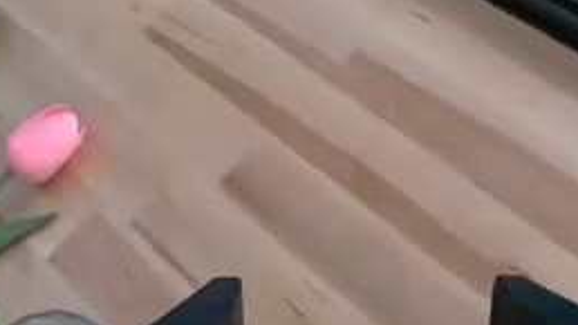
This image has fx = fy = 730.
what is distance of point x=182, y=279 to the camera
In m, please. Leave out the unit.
0.386
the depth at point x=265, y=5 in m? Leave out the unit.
0.453
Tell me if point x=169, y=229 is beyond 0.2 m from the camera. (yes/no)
Yes.
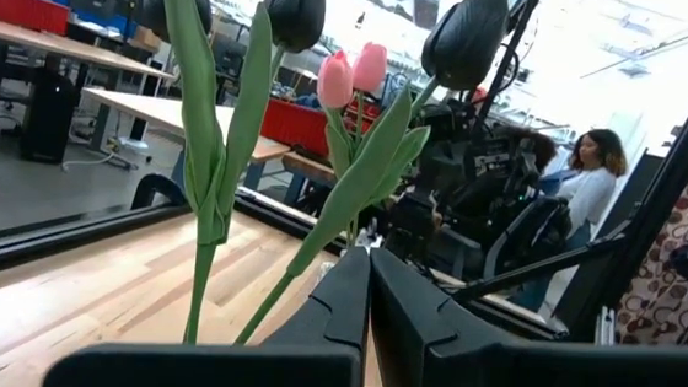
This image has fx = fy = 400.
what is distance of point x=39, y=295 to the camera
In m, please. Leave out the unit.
0.371
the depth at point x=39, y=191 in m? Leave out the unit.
2.521
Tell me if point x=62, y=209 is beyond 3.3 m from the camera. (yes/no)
No.
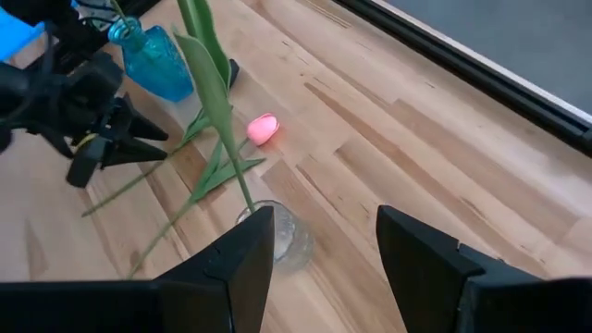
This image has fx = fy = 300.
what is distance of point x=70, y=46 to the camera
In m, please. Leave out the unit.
0.576
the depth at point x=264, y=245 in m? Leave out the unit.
0.084
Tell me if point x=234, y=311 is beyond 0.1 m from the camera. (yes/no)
No.
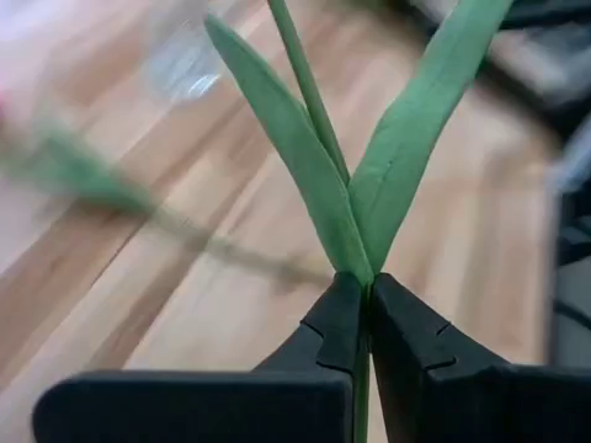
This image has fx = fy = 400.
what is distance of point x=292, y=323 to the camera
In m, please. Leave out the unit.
0.298
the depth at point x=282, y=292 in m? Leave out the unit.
0.306
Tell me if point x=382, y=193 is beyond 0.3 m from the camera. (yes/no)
No.
